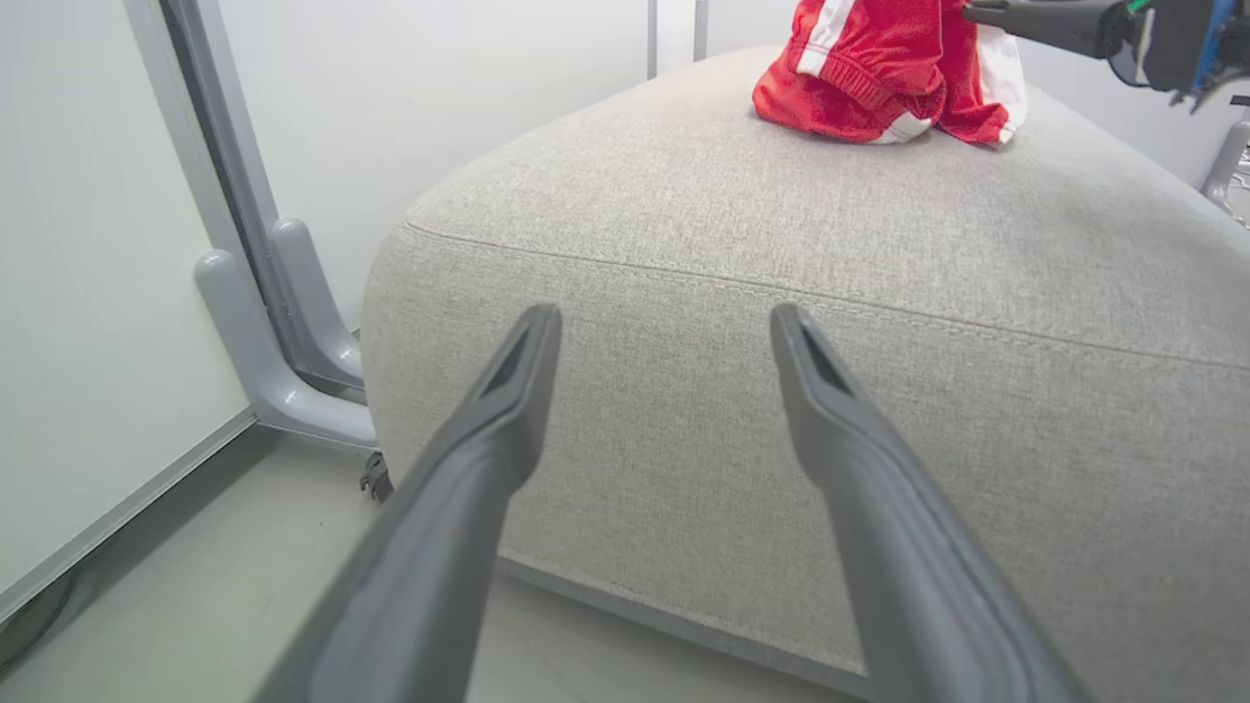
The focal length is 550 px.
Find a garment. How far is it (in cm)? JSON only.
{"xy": [889, 70], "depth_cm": 31.8}
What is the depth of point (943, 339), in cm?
23.0
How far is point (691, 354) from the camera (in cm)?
25.6
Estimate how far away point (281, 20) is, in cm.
50.3
